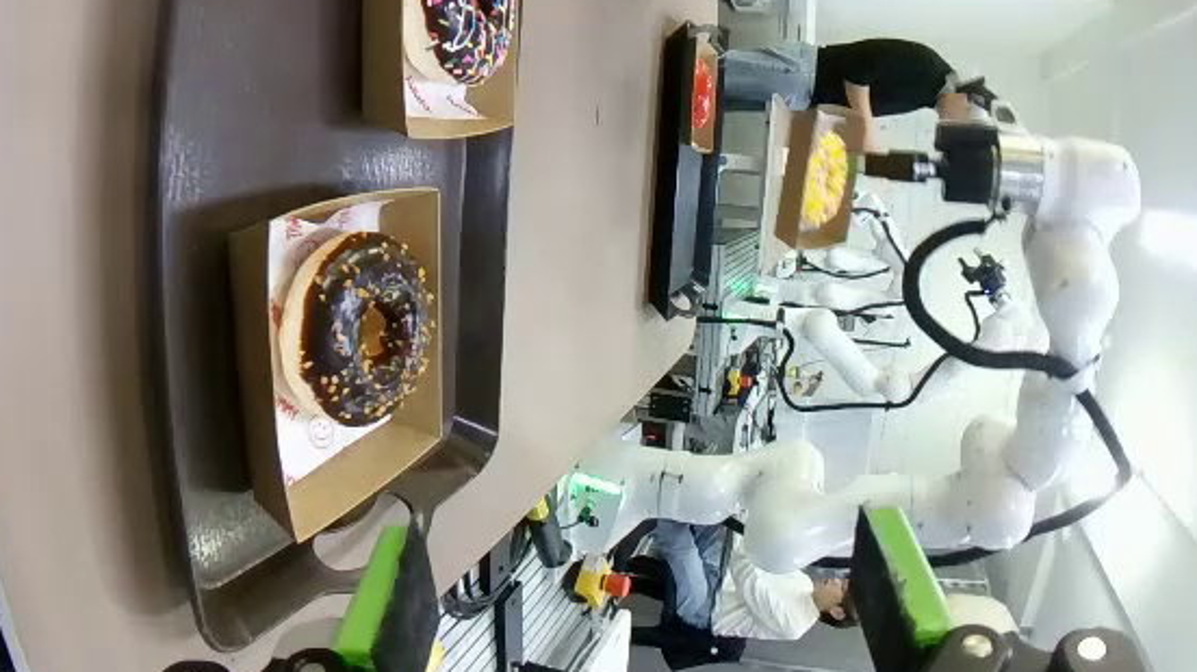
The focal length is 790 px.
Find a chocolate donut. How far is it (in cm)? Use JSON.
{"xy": [350, 369], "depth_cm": 33.4}
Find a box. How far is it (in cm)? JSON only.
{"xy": [306, 504], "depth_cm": 33.0}
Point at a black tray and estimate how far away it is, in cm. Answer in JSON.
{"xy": [263, 135], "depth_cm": 31.4}
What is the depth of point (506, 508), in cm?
62.0
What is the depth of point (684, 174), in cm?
106.0
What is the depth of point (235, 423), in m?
0.314
